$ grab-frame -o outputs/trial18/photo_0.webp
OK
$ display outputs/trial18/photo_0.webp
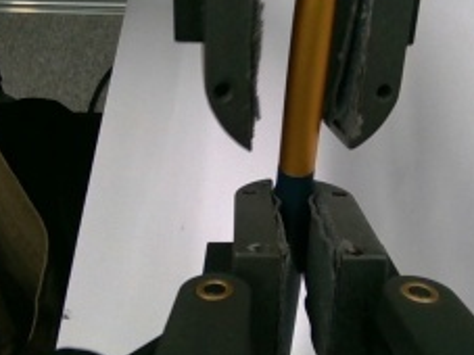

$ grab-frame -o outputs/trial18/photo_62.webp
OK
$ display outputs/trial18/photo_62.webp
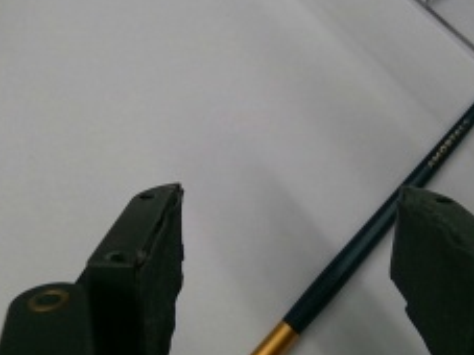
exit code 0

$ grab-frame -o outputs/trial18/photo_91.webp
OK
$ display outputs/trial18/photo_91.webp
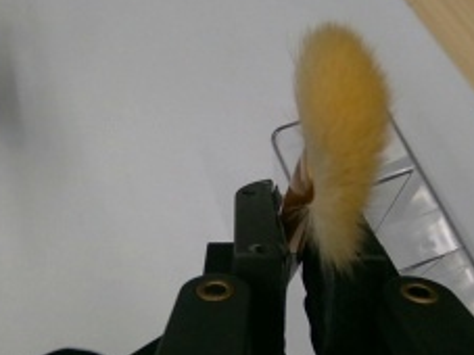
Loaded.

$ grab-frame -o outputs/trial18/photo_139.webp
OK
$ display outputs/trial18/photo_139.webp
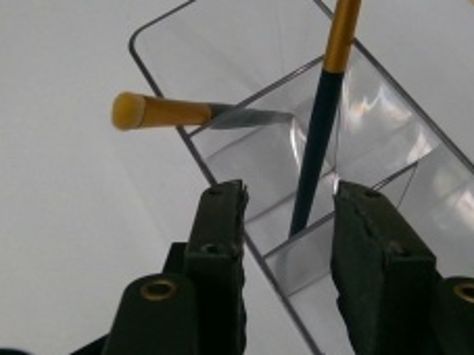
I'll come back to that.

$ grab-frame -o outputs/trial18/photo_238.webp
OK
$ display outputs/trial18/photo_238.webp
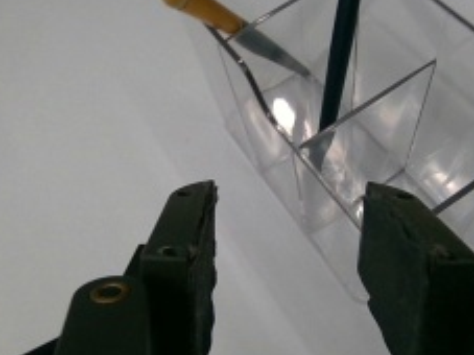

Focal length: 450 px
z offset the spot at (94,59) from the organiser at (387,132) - 4.8 in
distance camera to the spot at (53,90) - 11.4 in
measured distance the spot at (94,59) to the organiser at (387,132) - 8.0 in
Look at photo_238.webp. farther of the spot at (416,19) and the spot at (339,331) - The spot at (339,331)
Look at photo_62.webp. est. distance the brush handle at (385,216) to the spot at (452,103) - 2.0 in
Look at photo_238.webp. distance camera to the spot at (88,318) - 2.5 in
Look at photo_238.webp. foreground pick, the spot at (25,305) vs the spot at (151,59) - The spot at (25,305)
